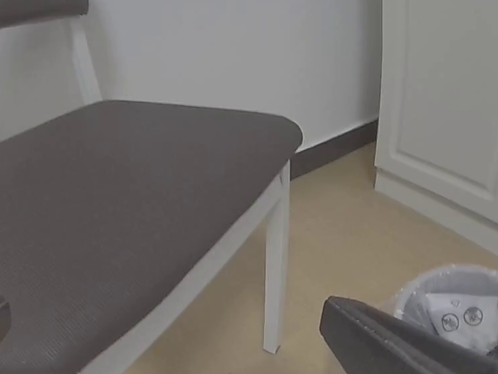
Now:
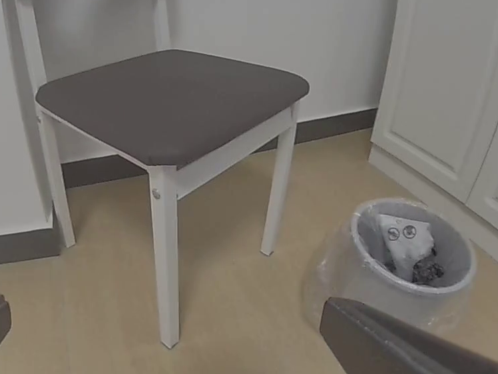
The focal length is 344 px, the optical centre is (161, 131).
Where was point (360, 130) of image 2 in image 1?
[356, 151]
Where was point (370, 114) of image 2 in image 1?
[367, 131]
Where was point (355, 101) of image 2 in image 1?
[346, 118]
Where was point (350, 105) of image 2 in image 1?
[340, 124]
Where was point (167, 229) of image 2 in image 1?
out of view
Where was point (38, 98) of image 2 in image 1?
out of view
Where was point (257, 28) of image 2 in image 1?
[217, 53]
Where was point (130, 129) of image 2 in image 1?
out of view
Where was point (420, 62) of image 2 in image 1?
[423, 63]
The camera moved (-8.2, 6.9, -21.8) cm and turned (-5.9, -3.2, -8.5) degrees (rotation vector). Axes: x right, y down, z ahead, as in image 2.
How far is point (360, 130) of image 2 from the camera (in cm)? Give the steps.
Match in image 1: (356, 151)
Lens distortion: too large to triangulate
Estimated depth ≈ 133.6 cm
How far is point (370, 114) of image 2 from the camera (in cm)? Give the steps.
Match in image 1: (367, 131)
Lens distortion: too large to triangulate
Estimated depth ≈ 131.1 cm
